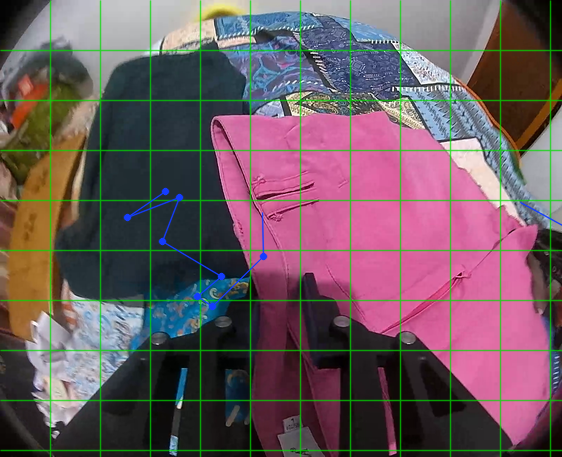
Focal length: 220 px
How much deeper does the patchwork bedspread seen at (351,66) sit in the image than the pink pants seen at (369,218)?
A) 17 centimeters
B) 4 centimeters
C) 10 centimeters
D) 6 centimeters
A)
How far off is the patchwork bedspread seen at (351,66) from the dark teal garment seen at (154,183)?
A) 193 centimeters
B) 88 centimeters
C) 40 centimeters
C)
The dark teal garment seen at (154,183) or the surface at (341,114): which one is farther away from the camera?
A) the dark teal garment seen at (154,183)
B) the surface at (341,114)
B)
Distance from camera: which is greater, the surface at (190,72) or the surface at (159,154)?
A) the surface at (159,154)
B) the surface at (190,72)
B)
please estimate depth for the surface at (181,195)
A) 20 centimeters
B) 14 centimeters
B)
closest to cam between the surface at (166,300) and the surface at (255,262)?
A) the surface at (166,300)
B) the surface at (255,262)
B)
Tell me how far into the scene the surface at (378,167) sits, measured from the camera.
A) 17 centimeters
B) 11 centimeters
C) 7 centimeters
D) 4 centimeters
A)
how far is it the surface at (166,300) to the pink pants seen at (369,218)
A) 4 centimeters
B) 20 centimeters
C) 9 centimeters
B)
